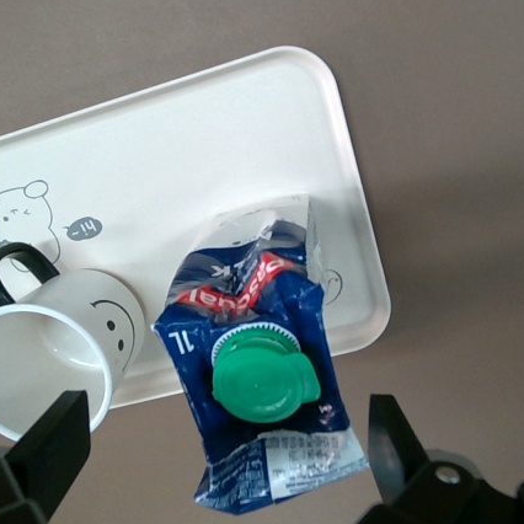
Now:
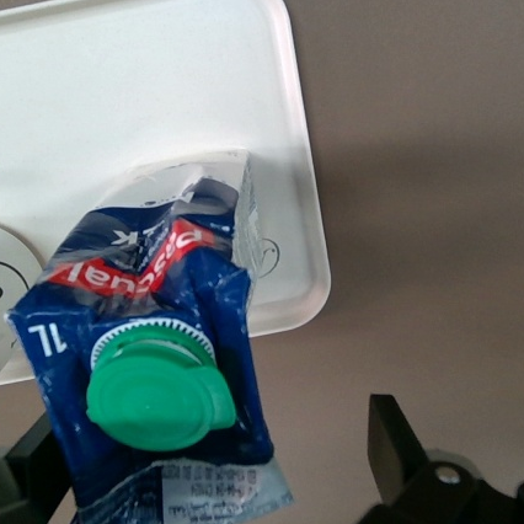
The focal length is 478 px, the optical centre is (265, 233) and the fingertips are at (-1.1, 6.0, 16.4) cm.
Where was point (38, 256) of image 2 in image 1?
[137, 296]
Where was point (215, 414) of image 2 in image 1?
[305, 390]
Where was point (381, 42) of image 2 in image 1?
[418, 93]
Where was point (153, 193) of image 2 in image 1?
[237, 235]
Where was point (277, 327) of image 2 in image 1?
[346, 348]
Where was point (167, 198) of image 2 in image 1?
[250, 238]
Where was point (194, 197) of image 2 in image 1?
[273, 235]
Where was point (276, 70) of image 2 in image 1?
[327, 126]
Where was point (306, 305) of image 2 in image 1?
[370, 327]
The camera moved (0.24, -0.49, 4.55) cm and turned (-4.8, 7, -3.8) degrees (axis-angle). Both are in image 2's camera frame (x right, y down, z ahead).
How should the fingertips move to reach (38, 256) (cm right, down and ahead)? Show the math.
In image 1: (137, 296)
Lens distortion: small
With the camera's turn undone = (137, 296) rotated by (4.8, -7, 3.8) degrees = (70, 246)
Parallax in x = 70 - 38 = 32 px
Pixels from centre = 70 - 265 = -195 px
Depth = (focal length · move right - pixels from centre · move ahead) / parallax = (478 · 0.24 - (-195) · 4.55) / 32 = (114.72 - (-887.25)) / 32 = 1001.97 / 32 = 31.3 cm
Right of the camera = (x - centre x) · depth / focal length = (38 - 265) · 31.3 / 478 = -14.9 cm
Down from the camera = (y - centre y) · depth / focal length = (256 - 233) · 31.3 / 478 = 1.5 cm
From the fingertips = (right, down, depth) - fingertips = (-14.9, 1.5, 31.3) - (-1.1, 6.0, 16.4) = (-13.8, -4.5, 14.9) cm
Would closing now pinch that exact spot? no
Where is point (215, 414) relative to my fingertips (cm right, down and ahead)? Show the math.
In image 1: (305, 390)
Lens distortion: small
With the camera's turn undone = (305, 390) rotated by (4.8, -7, 3.8) degrees = (237, 347)
Parallax in y = 347 - 414 = -67 px
Pixels from centre = 347 - 233 = 114 px
Depth = (focal length · move down - pixels from centre · move ahead) / parallax = (478 · (-0.49) - 114 · 4.55) / (-67) = (-234.22 - 518.7) / (-67) = -752.92 / (-67) = 11.2 cm
Right of the camera = (x - centre x) · depth / focal length = (215 - 265) · 11.2 / 478 = -1.2 cm
Down from the camera = (y - centre y) · depth / focal length = (414 - 233) · 11.2 / 478 = 4.2 cm
From the fingertips = (right, down, depth) - fingertips = (-1.2, 4.2, 11.2) - (-1.1, 6.0, 16.4) = (-0.1, -1.8, -5.2) cm
Would closing now pinch that exact spot? no
